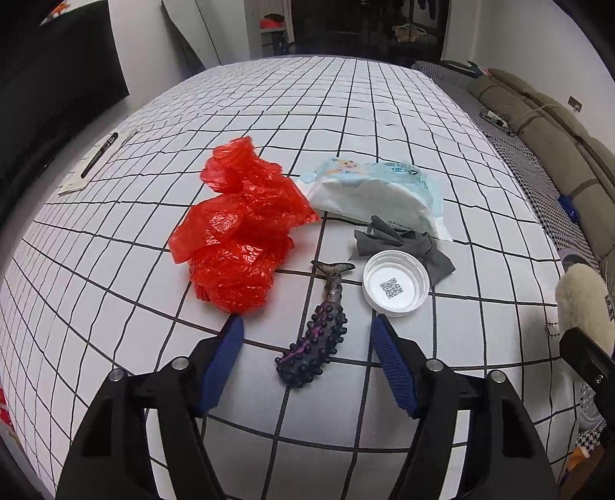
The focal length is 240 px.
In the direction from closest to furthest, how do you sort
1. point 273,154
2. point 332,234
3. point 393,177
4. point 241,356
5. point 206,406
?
point 206,406 < point 241,356 < point 393,177 < point 332,234 < point 273,154

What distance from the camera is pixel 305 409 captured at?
99mm

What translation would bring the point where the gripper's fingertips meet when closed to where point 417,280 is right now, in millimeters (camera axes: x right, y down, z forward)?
(67, -21, 3)

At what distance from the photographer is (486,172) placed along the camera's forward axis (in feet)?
0.694

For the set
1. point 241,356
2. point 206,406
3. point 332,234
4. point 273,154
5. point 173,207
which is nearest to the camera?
point 206,406

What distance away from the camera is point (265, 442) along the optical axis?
88 millimetres

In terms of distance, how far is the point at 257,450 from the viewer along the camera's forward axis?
8.6cm

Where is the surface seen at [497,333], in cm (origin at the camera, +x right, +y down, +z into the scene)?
(12.5, 5.0, 11.3)

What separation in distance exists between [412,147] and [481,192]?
92mm

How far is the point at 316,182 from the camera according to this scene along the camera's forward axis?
5.72 inches

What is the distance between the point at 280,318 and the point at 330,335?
1.27 inches

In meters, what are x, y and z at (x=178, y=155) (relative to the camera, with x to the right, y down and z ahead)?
(-0.156, -0.124, 0.235)

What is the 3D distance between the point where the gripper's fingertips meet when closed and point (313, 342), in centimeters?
2.4

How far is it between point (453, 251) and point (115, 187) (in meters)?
0.368

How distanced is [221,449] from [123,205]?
0.244m

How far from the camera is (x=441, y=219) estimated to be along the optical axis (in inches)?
5.75

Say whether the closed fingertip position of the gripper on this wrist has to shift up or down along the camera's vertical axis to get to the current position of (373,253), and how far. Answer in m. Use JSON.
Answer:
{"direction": "up", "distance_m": 0.038}

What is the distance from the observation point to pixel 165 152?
24.5cm

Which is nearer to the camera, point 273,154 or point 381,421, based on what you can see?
point 381,421

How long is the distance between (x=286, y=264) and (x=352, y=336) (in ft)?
0.194

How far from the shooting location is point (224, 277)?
106mm

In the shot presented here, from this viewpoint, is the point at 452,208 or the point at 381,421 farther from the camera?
the point at 452,208

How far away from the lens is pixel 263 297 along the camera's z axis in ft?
0.378

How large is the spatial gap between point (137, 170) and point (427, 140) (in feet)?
1.213

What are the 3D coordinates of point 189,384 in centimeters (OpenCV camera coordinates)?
(-4.0, 4.3, 6.5)

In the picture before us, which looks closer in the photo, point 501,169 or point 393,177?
point 393,177

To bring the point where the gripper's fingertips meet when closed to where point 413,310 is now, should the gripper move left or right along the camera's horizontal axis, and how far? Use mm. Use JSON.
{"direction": "right", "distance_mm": 58}
